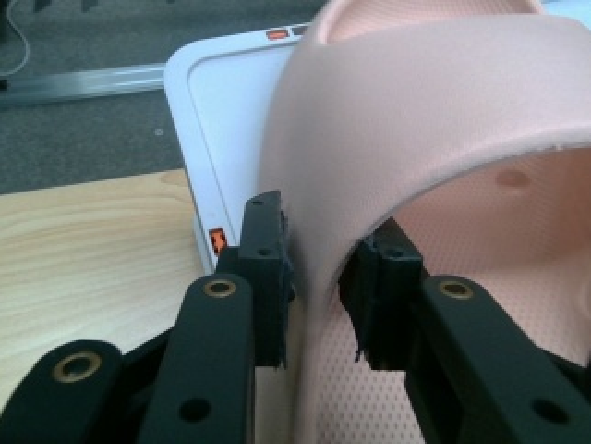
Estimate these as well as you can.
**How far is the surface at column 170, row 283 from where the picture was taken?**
29.6 cm.

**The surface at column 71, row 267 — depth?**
28.8 cm.

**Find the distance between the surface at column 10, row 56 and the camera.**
108.8 cm.

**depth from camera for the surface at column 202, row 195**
14.2 cm.

